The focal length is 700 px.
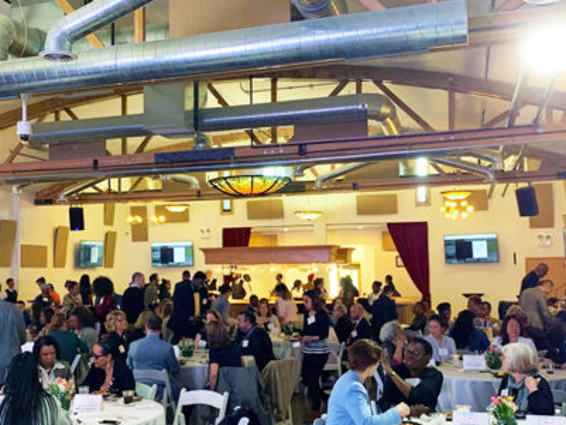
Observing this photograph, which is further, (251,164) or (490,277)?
(490,277)

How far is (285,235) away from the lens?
17.9m

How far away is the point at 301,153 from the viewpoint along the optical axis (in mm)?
8928

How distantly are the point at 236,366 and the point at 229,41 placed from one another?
114 inches

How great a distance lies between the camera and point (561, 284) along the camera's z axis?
1560 centimetres

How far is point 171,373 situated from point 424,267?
36.4 ft

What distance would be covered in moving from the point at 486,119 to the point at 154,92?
563 centimetres

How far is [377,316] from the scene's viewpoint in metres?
9.40

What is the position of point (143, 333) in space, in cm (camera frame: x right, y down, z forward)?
(-155, 135, 762)

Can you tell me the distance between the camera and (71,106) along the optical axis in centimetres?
1089

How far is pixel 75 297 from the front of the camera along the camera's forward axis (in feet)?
38.0

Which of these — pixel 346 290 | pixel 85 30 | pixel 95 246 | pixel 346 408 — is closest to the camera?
pixel 346 408

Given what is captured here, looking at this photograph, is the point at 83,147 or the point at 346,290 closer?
the point at 83,147

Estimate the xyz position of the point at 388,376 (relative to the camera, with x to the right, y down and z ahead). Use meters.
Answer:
(0.72, 1.13, 4.89)

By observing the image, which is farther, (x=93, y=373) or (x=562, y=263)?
(x=562, y=263)

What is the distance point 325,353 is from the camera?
8330 millimetres

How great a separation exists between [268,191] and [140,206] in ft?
25.0

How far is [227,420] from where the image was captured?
419 cm

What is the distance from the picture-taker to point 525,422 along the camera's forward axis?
4266 millimetres

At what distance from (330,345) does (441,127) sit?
5.74 meters

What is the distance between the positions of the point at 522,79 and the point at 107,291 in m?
6.00

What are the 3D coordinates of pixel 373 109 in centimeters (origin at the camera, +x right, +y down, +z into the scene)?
(107, -123, 851)

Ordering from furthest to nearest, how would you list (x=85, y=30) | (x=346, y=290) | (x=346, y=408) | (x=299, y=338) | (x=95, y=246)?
(x=95, y=246) > (x=346, y=290) > (x=299, y=338) > (x=85, y=30) > (x=346, y=408)
